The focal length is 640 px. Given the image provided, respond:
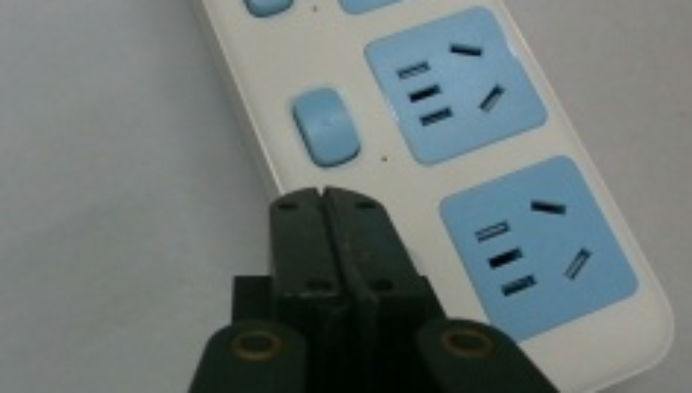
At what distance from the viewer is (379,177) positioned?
0.144 m

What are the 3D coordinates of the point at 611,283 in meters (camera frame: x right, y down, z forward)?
(0.056, 0.018, 0.143)

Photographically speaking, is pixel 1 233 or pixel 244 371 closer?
pixel 244 371

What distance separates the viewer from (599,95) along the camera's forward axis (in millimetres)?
192

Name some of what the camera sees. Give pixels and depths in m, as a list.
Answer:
- power strip (411,95): 0.152 m

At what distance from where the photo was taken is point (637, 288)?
0.470 feet

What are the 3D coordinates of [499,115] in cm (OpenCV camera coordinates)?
(3.5, -1.9, 15.1)

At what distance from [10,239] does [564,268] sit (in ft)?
0.444

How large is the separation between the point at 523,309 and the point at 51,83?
137 millimetres

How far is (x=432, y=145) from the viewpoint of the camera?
14.8cm

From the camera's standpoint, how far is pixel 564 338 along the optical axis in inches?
5.47

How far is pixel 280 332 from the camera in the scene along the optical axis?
0.072 m

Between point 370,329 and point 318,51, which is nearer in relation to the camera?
point 370,329

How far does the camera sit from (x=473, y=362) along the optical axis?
0.232ft

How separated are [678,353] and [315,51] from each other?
0.393 feet

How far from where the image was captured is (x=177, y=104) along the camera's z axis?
0.175 metres

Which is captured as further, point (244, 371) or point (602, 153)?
point (602, 153)

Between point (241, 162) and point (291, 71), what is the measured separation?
34mm
